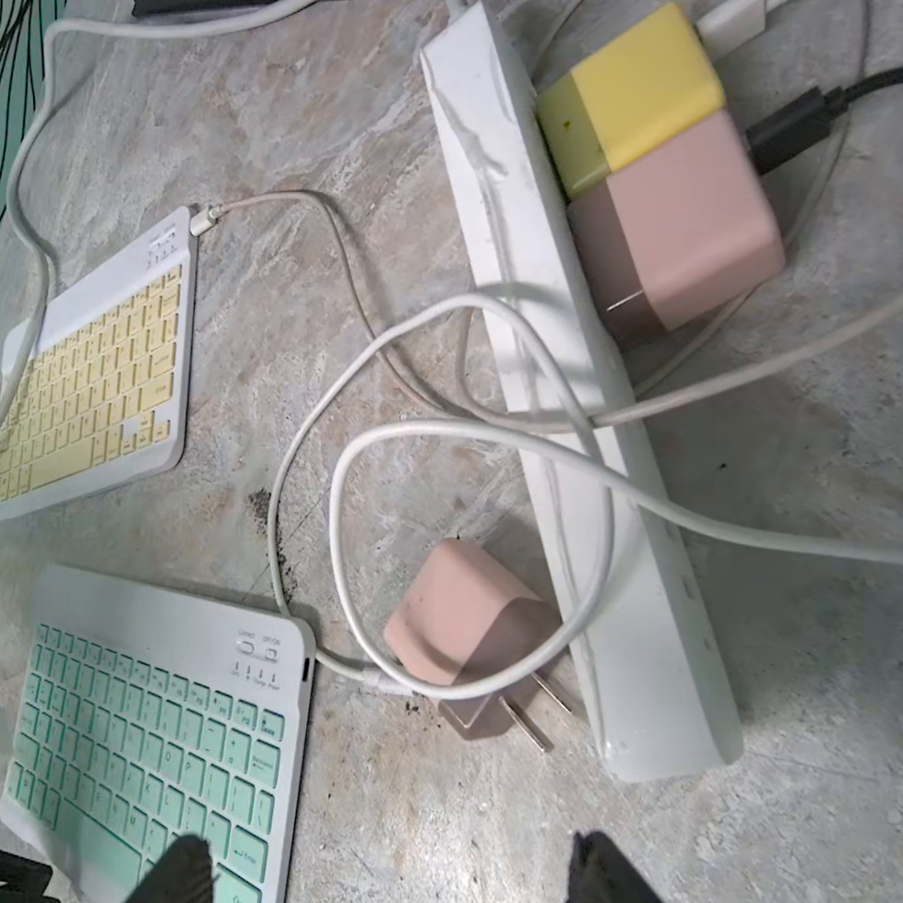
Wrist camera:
(1) Answer right or left: which side of the pink charger at (x=460, y=626) is the gripper on in the image?
Solution: left
(2) Is it more than 100 millimeters in a straight line from the gripper's fingertips to the green keyboard at (x=145, y=751)?
Solution: yep
(3) Is the power strip at (x=558, y=399) down or up from the green keyboard at (x=145, y=751), going by the image?
Solution: up
(4) Along the camera's depth axis, is the green keyboard at (x=145, y=751) farther or closer than the power strip at (x=558, y=399)?
Solution: farther
(5) From the viewpoint of the camera, is the power strip at (x=558, y=399) to the right or left of the green keyboard at (x=145, y=751)?
Solution: right
